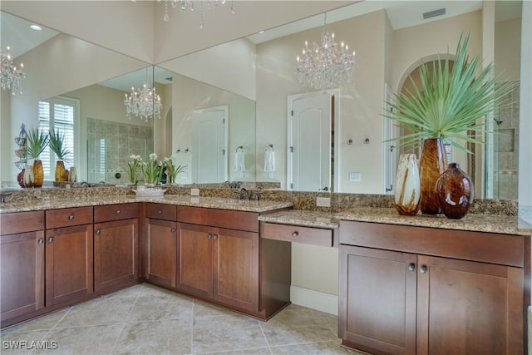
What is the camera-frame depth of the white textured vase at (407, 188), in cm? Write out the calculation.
Opposite edges: (407, 153), (407, 215)
Actual span parallel to the image plane ≈ 37.2 cm
Span in pixels = 215 - 153 = 62 px
Focal length ≈ 300 px
Distance from the camera = focal length · actual span / span in pixels = 300 · 37.2 / 62 = 180.0 cm
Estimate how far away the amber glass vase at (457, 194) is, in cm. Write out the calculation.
Opposite edges: (454, 162), (454, 219)
Actual span parallel to the image plane ≈ 31.2 cm
Span in pixels = 219 - 162 = 57 px
Distance from the camera = focal length · actual span / span in pixels = 300 · 31.2 / 57 = 164.2 cm
